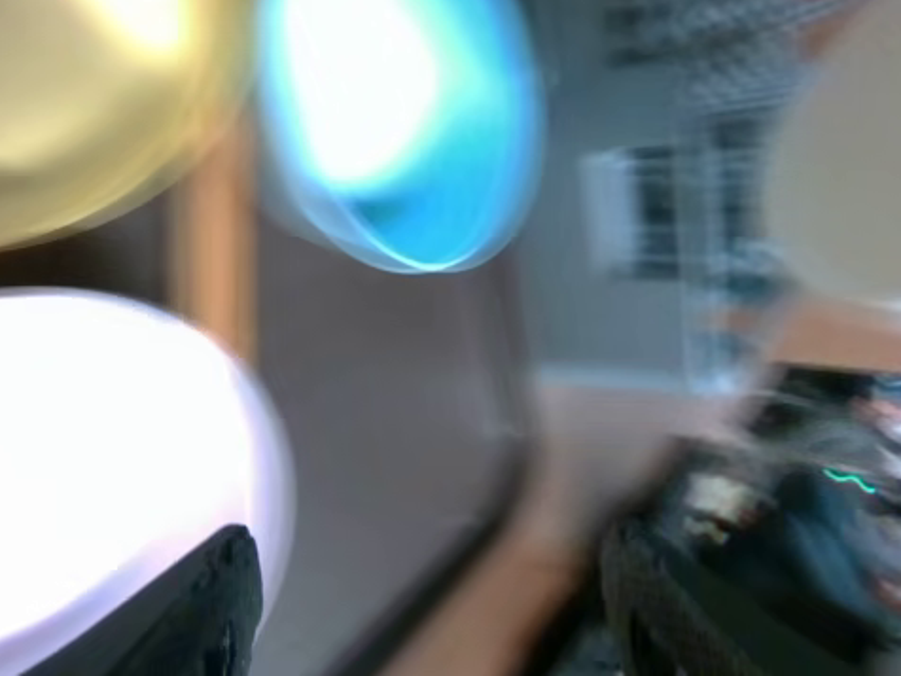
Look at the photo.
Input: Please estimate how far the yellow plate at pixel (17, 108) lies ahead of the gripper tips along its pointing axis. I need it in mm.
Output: 97
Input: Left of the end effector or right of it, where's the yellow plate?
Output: left
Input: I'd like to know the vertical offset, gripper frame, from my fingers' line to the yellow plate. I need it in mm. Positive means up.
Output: 56
